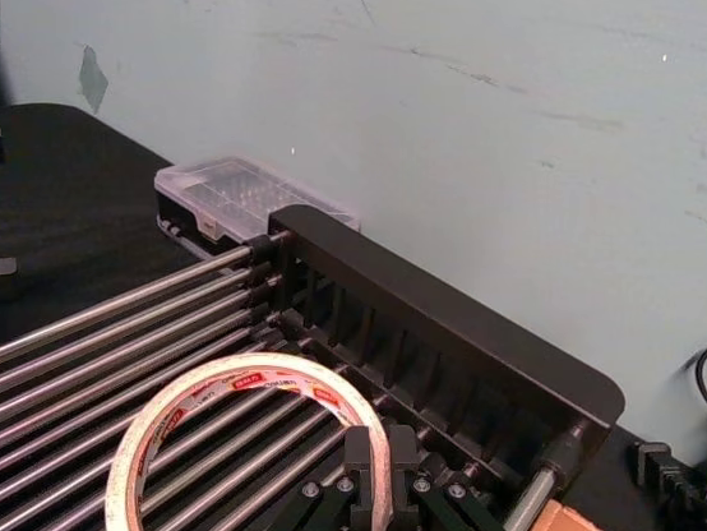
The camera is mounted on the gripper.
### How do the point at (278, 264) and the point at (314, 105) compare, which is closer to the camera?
The point at (278, 264).

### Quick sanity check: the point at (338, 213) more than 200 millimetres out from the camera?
Yes.

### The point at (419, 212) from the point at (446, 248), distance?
33 millimetres.

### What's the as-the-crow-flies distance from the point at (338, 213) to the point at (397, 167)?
70 millimetres.

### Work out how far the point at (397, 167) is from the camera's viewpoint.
368 millimetres.

